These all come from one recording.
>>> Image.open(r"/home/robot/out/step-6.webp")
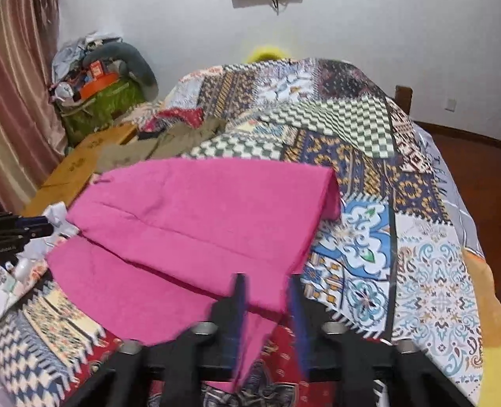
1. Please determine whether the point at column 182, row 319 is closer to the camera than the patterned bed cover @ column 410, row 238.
Yes.
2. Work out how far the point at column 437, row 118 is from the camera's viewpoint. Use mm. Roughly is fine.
About 1260 millimeters.
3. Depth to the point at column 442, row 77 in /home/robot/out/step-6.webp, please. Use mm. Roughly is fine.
I'd estimate 1047 millimeters.
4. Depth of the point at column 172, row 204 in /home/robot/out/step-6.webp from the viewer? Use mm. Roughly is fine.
262 millimeters from the camera.
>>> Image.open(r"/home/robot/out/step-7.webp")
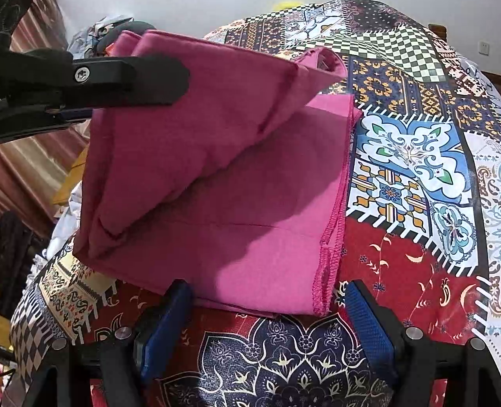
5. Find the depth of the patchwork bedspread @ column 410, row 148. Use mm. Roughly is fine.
About 225 millimeters from the camera.
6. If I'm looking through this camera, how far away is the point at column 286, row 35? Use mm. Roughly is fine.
Roughly 567 millimeters from the viewpoint.
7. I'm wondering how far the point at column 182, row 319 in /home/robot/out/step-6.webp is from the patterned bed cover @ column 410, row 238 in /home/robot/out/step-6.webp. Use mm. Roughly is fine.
Somewhere around 261 millimeters.
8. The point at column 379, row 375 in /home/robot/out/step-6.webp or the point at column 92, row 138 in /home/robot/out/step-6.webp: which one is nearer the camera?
The point at column 379, row 375 in /home/robot/out/step-6.webp, it seems.
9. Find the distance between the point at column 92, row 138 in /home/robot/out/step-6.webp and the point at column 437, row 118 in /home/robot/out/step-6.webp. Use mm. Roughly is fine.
Close to 2057 millimeters.
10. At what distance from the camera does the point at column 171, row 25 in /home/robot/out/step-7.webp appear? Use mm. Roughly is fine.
Around 1300 millimeters.
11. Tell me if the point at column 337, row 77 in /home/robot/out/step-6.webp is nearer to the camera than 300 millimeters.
No.
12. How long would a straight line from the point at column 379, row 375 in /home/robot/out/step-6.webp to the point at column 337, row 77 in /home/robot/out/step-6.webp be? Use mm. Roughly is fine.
Close to 684 millimeters.
